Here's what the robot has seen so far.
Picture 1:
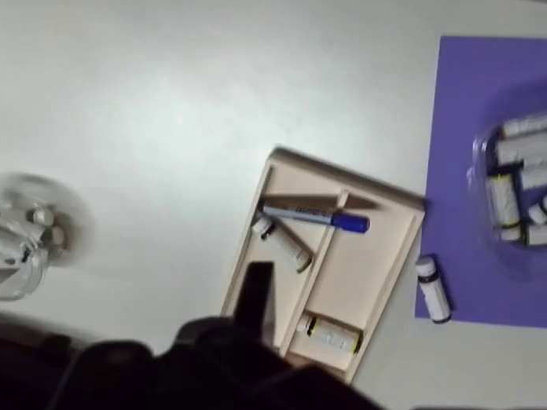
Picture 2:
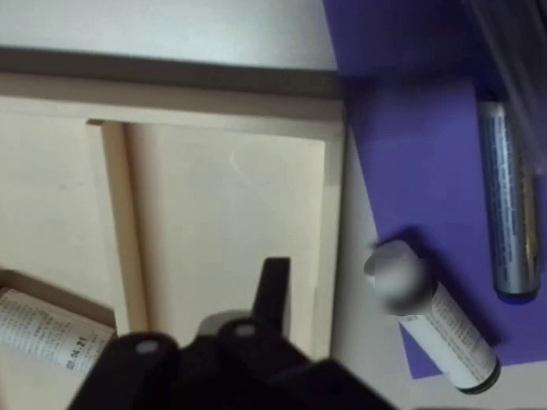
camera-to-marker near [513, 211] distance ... 21.4cm
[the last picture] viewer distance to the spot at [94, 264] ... 26.6cm
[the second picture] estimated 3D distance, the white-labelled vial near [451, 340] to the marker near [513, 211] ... 6.0cm
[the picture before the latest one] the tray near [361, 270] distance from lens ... 66.7cm
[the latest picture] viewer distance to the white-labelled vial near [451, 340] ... 23.3cm
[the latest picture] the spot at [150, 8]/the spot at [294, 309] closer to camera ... The spot at [150, 8]
